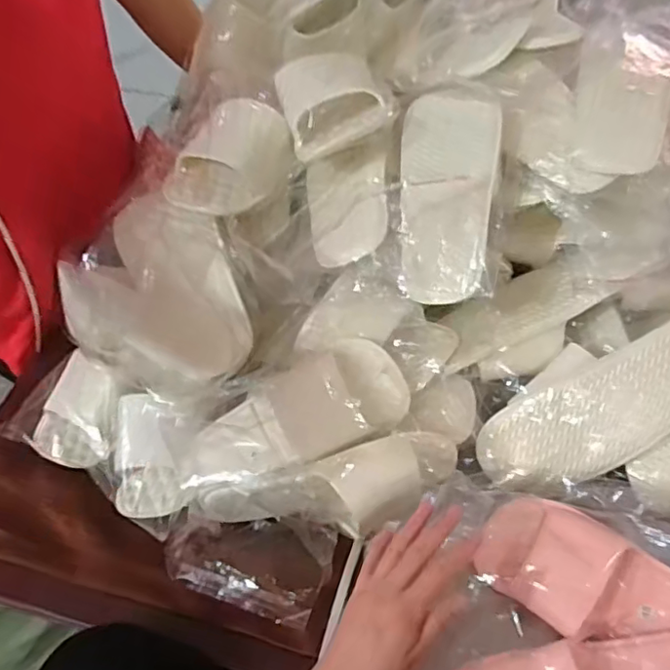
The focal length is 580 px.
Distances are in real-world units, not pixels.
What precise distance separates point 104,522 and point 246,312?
0.259m

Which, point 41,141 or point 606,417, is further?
point 41,141

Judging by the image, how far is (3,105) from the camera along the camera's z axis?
0.622 meters

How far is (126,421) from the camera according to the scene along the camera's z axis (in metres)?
0.620

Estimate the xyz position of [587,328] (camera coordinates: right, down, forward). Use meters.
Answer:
(0.261, -0.004, 0.570)

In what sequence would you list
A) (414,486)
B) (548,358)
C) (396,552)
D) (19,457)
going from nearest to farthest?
(396,552)
(414,486)
(548,358)
(19,457)

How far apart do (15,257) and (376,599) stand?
534mm

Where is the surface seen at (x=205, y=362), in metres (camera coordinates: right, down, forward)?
(-0.126, 0.037, 0.626)

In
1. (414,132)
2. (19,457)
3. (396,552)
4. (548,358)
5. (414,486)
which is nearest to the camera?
(396,552)

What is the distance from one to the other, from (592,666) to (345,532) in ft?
0.831

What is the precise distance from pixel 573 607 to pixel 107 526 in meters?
0.463

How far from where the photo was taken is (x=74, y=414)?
66.1cm

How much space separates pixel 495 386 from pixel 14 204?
506 millimetres

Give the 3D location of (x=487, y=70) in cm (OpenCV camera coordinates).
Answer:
(16.4, -26.2, 64.1)

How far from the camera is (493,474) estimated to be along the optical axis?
521mm

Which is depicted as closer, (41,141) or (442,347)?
(442,347)

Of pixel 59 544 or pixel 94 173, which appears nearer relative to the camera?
pixel 59 544

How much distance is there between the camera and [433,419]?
1.684 ft

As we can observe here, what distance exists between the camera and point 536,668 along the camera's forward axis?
39.0 centimetres

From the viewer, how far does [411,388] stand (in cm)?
54.4

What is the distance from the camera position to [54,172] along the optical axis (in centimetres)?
67.9

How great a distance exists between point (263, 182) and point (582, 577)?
0.493 meters

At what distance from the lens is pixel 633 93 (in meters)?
0.557
